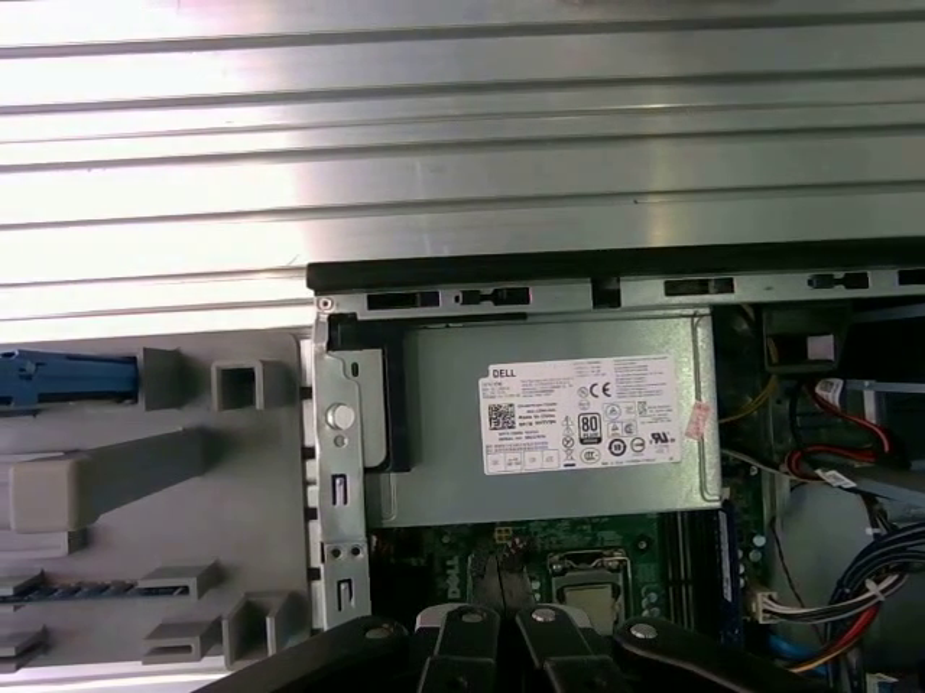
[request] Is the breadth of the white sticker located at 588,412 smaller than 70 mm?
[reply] Yes.
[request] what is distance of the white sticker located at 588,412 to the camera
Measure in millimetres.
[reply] I'd estimate 222 mm.
